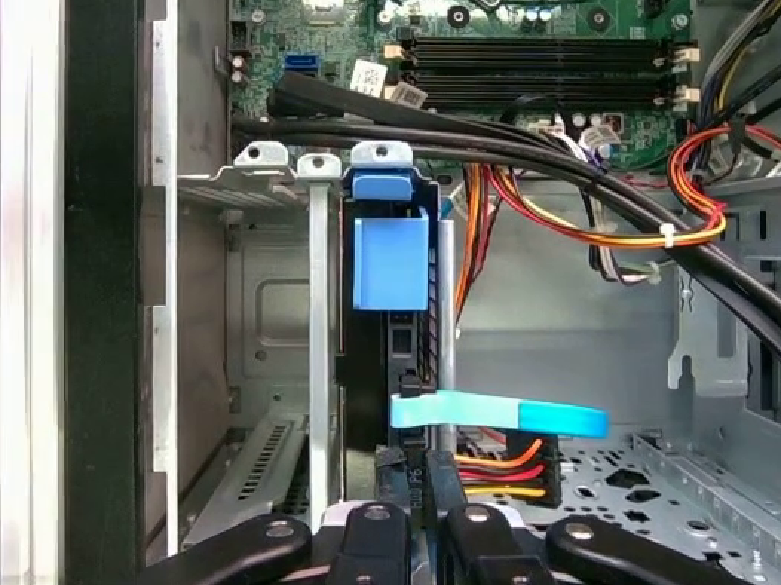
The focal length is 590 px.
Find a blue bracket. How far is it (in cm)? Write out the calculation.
Location: (444, 406)
Edge pixels: (390, 407), (608, 418)
Apparent size = √((608 - 390)² + (418 - 407)²) = 218 px
Actual size ≈ 6.5 cm
Depth = focal length · actual size / apparent size = 590 · 6.5 / 218 = 17.6 cm
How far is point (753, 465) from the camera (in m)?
0.267
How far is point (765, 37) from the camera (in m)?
0.313
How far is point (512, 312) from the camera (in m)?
0.325
